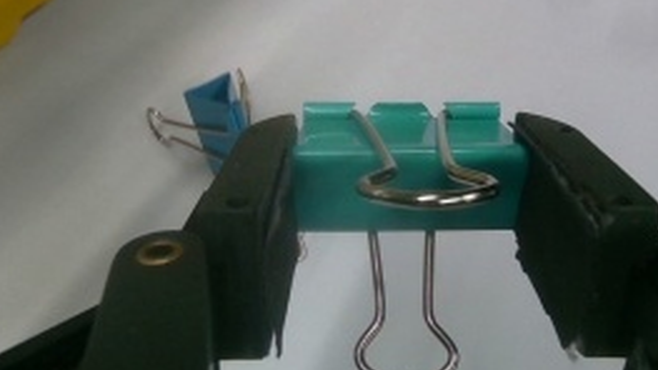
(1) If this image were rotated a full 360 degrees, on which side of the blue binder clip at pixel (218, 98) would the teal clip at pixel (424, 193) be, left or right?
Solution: Right.
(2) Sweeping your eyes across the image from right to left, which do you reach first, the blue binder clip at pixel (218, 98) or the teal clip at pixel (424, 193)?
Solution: The teal clip.
